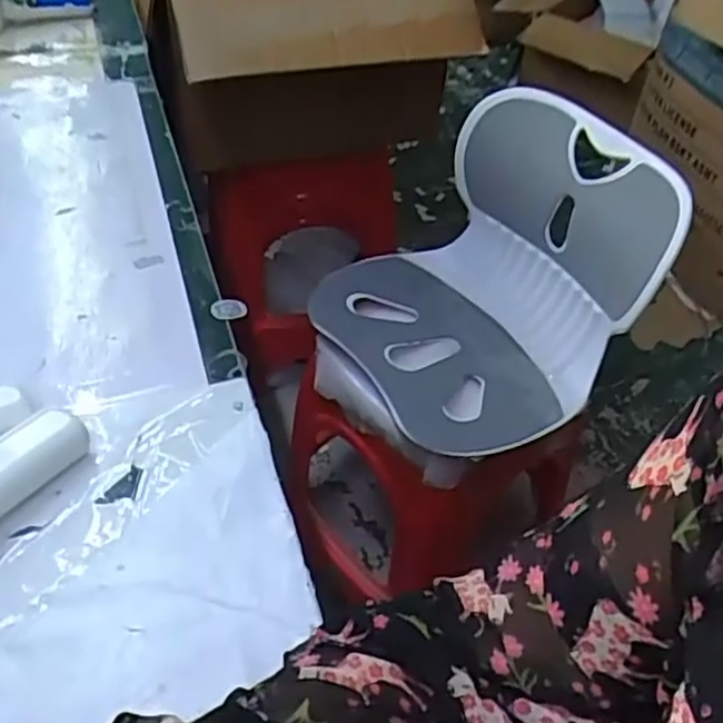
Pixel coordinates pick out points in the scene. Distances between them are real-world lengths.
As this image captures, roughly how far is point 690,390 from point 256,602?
4.425 feet

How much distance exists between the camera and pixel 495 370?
2.906ft

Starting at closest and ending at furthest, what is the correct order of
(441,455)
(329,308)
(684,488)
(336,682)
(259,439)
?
1. (684,488)
2. (336,682)
3. (259,439)
4. (441,455)
5. (329,308)

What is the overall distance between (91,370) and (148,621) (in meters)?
0.20

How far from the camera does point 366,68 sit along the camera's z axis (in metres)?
0.89

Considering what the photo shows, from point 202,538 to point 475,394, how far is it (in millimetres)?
474

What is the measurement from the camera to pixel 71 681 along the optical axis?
1.225ft

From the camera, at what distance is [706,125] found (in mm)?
1470

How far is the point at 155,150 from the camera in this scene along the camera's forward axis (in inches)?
28.41

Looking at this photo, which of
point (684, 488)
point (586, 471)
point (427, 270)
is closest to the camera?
point (684, 488)

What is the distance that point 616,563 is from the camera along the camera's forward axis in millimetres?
293

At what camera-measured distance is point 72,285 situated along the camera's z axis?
0.59 meters

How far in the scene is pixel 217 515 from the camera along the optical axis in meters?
0.44

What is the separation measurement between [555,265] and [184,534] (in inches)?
24.36

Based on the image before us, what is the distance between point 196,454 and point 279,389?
0.98m

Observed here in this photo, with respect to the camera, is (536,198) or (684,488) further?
(536,198)

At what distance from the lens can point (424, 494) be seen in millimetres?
903

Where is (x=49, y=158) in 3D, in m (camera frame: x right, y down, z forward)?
(-0.299, -0.195, 0.715)

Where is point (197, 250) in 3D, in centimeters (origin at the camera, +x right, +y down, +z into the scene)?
(-13.4, -9.0, 60.8)

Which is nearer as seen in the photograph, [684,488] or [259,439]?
[684,488]

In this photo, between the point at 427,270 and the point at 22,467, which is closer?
the point at 22,467

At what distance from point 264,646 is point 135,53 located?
2.380 ft

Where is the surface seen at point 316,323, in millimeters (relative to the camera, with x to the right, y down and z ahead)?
(-55, -46, 901)
